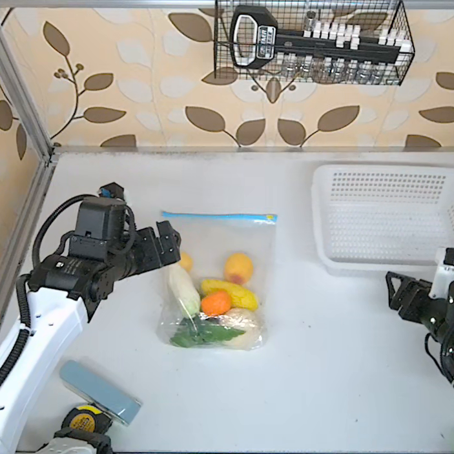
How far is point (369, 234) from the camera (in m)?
1.068
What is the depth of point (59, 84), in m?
1.114
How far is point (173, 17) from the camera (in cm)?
98.0
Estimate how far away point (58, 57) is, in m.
1.056
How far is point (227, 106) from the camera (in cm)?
116.1
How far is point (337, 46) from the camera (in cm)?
83.8
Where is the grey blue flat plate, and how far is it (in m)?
(94, 387), 0.854 m
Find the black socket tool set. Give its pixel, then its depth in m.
(257, 40), 0.856 m
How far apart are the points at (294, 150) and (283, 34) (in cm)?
45.3
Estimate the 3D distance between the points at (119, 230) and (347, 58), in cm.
52.2
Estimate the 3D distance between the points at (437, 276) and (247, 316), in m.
0.339
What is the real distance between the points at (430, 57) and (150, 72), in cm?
63.1
